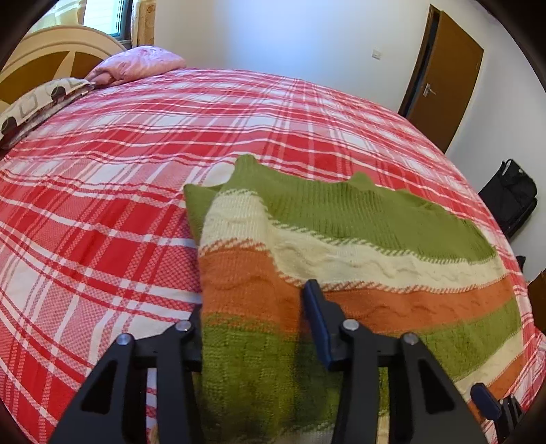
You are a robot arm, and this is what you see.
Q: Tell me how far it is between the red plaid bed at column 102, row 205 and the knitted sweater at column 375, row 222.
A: approximately 25.9 centimetres
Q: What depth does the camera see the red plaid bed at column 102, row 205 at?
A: approximately 15.6 centimetres
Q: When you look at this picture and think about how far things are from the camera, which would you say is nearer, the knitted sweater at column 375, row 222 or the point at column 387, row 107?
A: the knitted sweater at column 375, row 222
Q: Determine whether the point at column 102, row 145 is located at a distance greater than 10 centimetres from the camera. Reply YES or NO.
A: YES
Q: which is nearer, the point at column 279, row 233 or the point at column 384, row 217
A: the point at column 279, row 233
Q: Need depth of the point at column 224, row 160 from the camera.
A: approximately 22.2 centimetres
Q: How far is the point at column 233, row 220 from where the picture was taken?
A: approximately 10.9 centimetres
